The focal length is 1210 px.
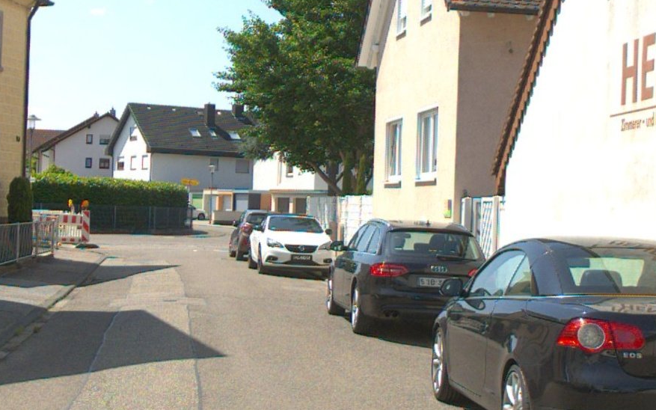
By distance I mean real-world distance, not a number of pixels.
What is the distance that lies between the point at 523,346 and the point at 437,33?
680 inches

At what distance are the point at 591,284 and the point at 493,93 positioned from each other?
1516 centimetres

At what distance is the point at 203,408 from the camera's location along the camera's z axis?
9027 mm

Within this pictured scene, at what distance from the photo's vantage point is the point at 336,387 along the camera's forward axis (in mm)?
10521

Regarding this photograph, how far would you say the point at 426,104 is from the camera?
24631 mm

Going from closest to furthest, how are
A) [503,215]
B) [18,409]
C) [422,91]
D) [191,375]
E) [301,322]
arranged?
[18,409], [191,375], [301,322], [503,215], [422,91]

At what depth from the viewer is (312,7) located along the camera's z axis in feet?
131

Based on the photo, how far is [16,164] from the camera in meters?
31.9

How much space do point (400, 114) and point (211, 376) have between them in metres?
16.8

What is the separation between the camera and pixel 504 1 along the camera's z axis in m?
21.6

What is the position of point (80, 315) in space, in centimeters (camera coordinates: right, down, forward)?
(-360, 154, 1737)

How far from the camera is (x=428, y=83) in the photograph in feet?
80.3

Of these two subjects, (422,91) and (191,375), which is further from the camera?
(422,91)

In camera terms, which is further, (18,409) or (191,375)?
(191,375)

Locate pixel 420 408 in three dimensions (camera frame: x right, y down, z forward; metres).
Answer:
(0.72, 1.54, 9.61)

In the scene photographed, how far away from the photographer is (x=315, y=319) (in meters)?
17.2

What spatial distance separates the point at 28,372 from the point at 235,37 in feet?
89.0

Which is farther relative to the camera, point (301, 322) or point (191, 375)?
point (301, 322)

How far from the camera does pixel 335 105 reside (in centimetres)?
3814

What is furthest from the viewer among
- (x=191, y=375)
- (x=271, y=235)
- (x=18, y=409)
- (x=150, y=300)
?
(x=271, y=235)

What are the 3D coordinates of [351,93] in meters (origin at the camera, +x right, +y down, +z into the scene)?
(0.70, -3.26, 37.23)

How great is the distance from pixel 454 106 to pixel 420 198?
294 cm

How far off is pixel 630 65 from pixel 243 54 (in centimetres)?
3009
